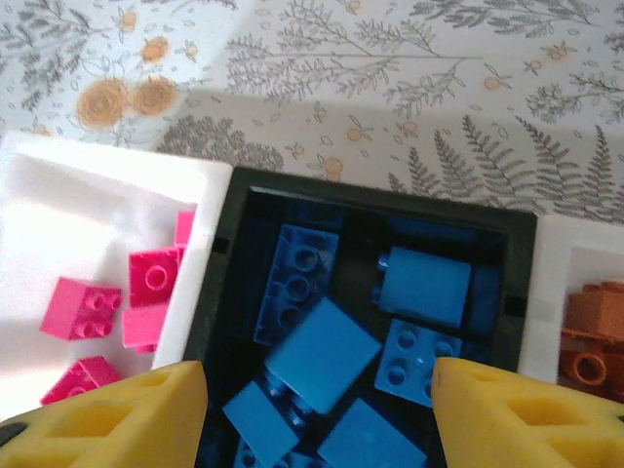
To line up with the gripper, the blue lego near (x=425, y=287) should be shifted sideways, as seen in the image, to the left.
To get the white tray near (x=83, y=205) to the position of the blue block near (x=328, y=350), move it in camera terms 14.3cm to the right, 6.6cm down and 6.2cm back.
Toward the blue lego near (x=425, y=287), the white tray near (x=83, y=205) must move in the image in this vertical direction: down.
